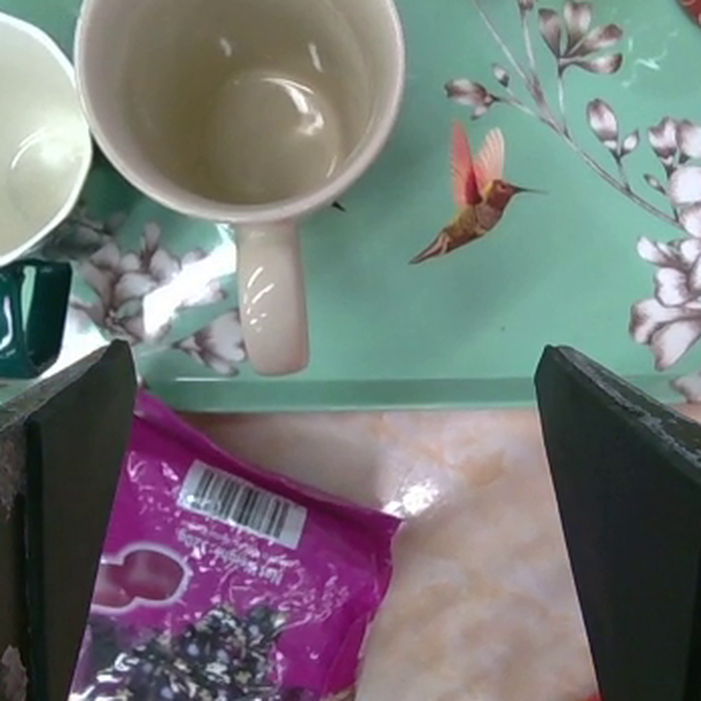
<question>Scanning the image from left to right, would you reach the mug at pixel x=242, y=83 before or after the gripper? Return JSON.</question>
<answer>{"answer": "before"}</answer>
<question>Which direction of camera yaw, right or left, would take the mug farther from the middle of the image? Return JSON.</question>
<answer>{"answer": "right"}</answer>
